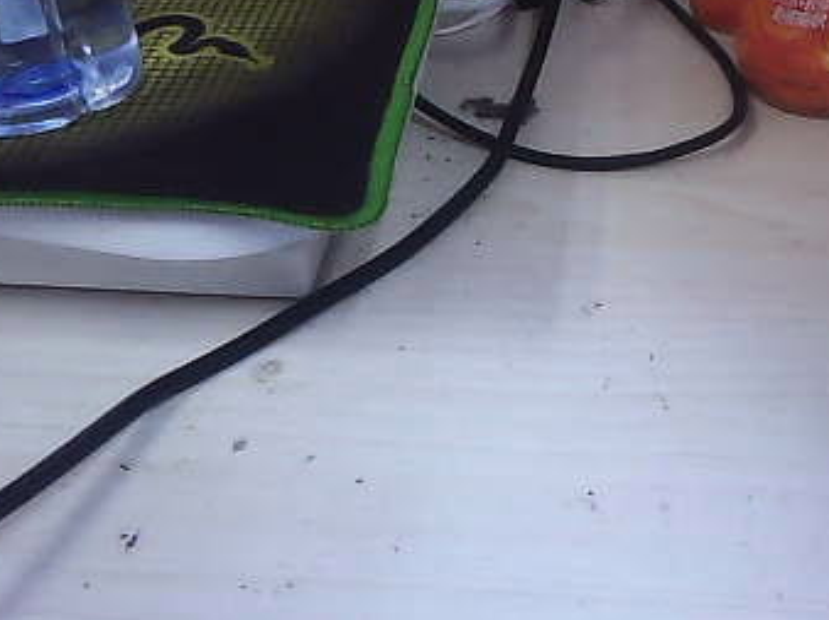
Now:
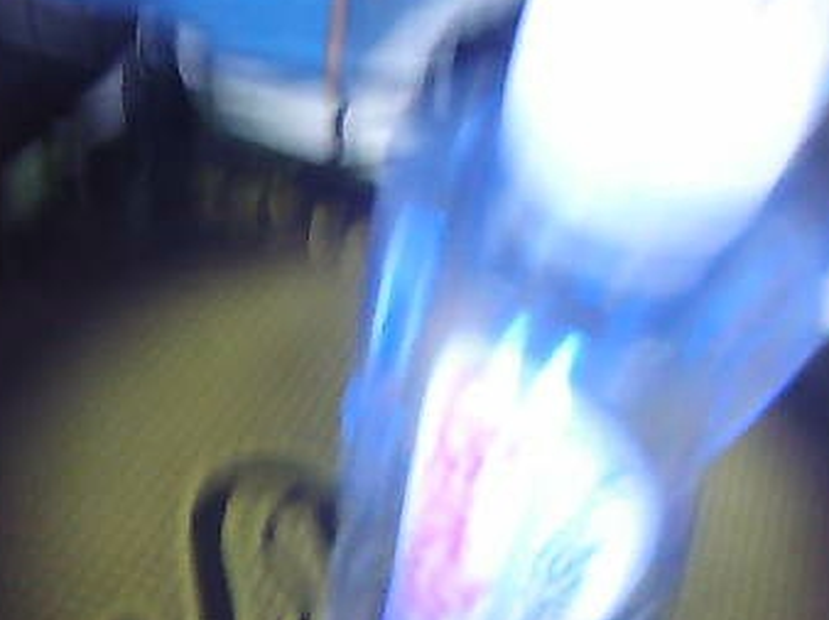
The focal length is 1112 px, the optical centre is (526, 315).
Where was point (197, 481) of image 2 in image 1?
out of view
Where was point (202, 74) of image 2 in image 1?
out of view
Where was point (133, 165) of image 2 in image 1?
out of view
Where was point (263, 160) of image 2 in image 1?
out of view
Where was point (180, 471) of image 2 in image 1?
out of view
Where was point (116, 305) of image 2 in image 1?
out of view
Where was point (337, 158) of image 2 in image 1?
out of view
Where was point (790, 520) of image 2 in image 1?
out of view
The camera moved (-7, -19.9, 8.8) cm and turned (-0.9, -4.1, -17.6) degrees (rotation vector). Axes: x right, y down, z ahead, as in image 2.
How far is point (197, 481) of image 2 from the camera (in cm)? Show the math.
Same point in image 1: out of view, so can't triangulate
Depth ≈ 27.8 cm
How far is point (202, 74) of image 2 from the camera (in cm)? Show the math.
Same point in image 1: out of view, so can't triangulate
Depth ≈ 40.5 cm
